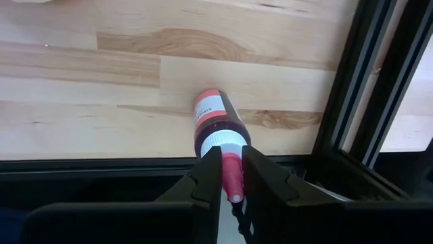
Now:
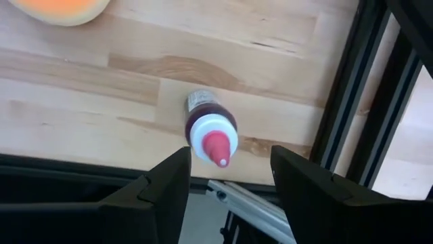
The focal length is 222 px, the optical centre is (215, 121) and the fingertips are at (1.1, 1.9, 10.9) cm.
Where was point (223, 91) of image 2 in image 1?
[232, 64]
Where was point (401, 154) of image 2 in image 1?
[408, 109]
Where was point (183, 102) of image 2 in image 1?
[189, 80]
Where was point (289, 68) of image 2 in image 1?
[300, 31]
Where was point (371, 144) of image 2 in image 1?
[383, 103]
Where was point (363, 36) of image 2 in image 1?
out of view
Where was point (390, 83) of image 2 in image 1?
[405, 38]
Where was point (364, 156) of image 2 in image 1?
[375, 116]
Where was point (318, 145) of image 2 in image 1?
[331, 109]
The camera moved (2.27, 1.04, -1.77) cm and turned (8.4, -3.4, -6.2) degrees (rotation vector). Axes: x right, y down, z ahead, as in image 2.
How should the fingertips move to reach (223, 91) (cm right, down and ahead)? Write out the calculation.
Match in image 1: (232, 64)
Lens distortion: small
Without the rotation = (232, 64) rotated by (-8.4, 3.4, 6.2) degrees = (249, 100)
Parallax in x = 249 − 223 = 26 px
Pixels from centre = 249 − 215 = 34 px
Depth = (focal length × move right − pixels from centre × move ahead) / parallax = (222 × 2.27 − 34 × (-1.77)) / 26 = (503.94 − (-60.18)) / 26 = 564.12 / 26 = 21.7 cm
Right of the camera = (x − centre x) × depth / focal length = (223 − 215) × 21.7 / 222 = 0.8 cm
Down from the camera = (y − centre y) × depth / focal length = (91 − 121) × 21.7 / 222 = -2.9 cm
Offset = (right, down, depth) − fingertips = (0.8, -2.9, 21.7) − (1.1, 1.9, 10.9) = (-0.3, -4.8, 10.8) cm
Between the fingers? no
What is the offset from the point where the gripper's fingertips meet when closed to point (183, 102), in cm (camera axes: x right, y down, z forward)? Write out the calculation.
Match in image 1: (189, 80)
Lens distortion: small
Without the rotation = (189, 80) rotated by (-8.4, 3.4, 6.2) degrees = (205, 111)
Parallax in x = 205 − 183 = 22 px
Pixels from centre = 205 − 215 = -10 px
Depth = (focal length × move right − pixels from centre × move ahead) / parallax = (222 × 2.27 − (-10) × (-1.77)) / 22 = (503.94 − 17.7) / 22 = 486.24 / 22 = 22.1 cm
Right of the camera = (x − centre x) × depth / focal length = (183 − 215) × 22.1 / 222 = -3.2 cm
Down from the camera = (y − centre y) × depth / focal length = (102 − 121) × 22.1 / 222 = -1.9 cm
Offset = (right, down, depth) − fingertips = (-3.2, -1.9, 22.1) − (1.1, 1.9, 10.9) = (-4.3, -3.8, 11.2) cm
Between the fingers? no
